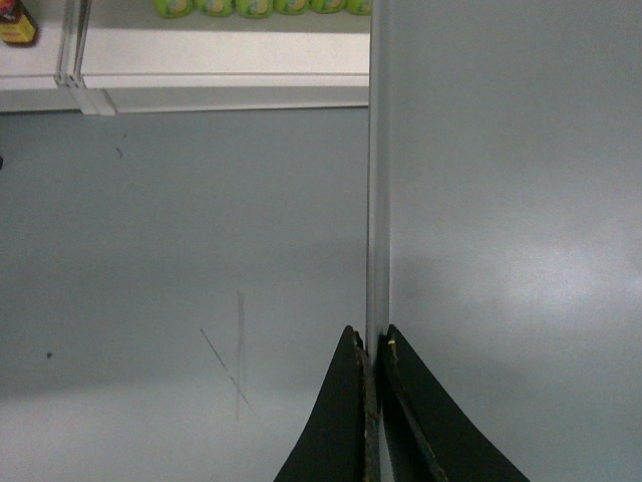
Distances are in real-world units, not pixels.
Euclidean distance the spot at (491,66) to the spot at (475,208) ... 4.7 centimetres.
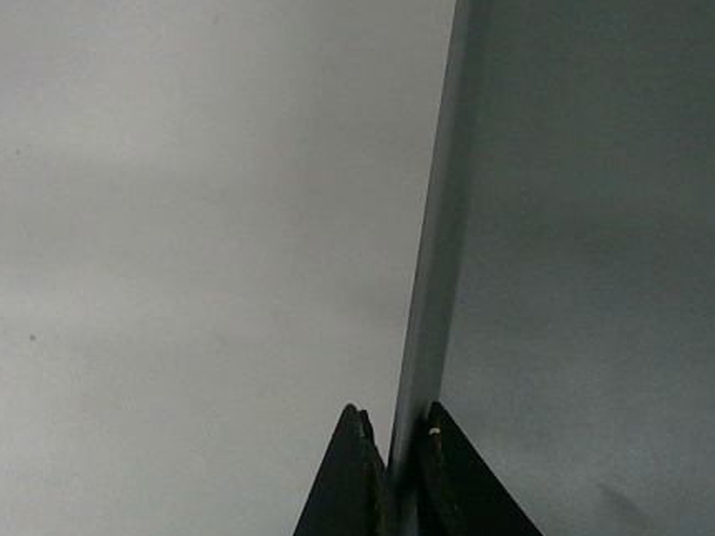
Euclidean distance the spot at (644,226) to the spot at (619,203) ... 0.6 centimetres.
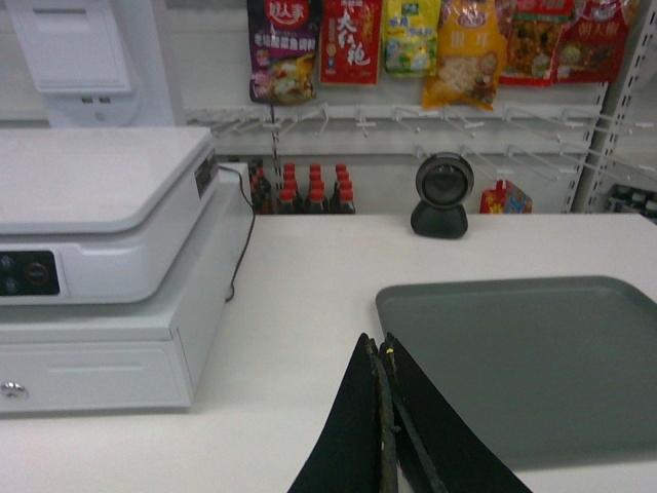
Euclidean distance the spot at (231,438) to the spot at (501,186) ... 103.7 centimetres.
